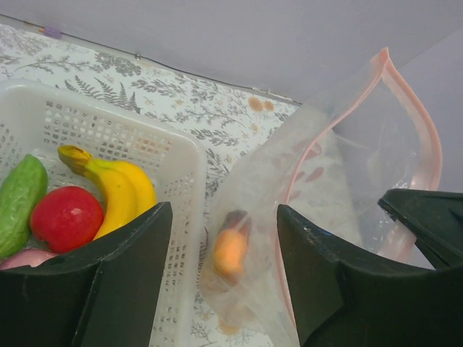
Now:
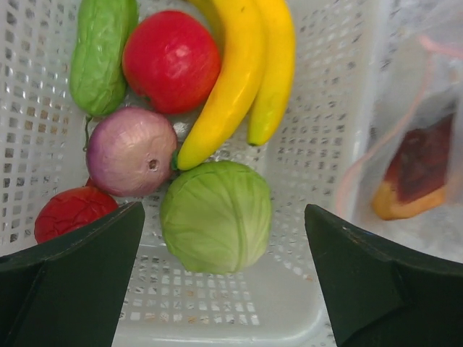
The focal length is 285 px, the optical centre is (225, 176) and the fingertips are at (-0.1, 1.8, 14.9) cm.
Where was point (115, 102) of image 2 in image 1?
[18, 246]
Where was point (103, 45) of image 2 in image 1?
[16, 207]
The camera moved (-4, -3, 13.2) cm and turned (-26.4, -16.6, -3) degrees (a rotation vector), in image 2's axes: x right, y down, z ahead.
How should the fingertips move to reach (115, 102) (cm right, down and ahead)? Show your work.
In image 1: (18, 246)
Lens distortion: small, but there's too little parallax to triangulate reliably
Depth by eye ≈ 24.0 cm
Right of the camera ≈ -9.4 cm
Down from the camera ≈ -6.3 cm
From the fingertips = (right, down, depth) − fingertips = (-9.4, -6.3, 24.0) − (-0.1, 1.8, 14.9) = (-9.3, -8.1, 9.1) cm
Would the fingertips close on that exact spot? no
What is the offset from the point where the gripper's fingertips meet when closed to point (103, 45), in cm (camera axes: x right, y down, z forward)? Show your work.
In image 1: (16, 207)
Lens distortion: small, but there's too little parallax to triangulate reliably
Depth by eye ≈ 22.1 cm
Right of the camera ≈ -9.7 cm
Down from the camera ≈ -10.3 cm
From the fingertips = (right, down, depth) − fingertips = (-9.7, -10.3, 22.1) − (-0.1, 1.8, 14.9) = (-9.6, -12.1, 7.2) cm
Would the fingertips close on that exact spot? no
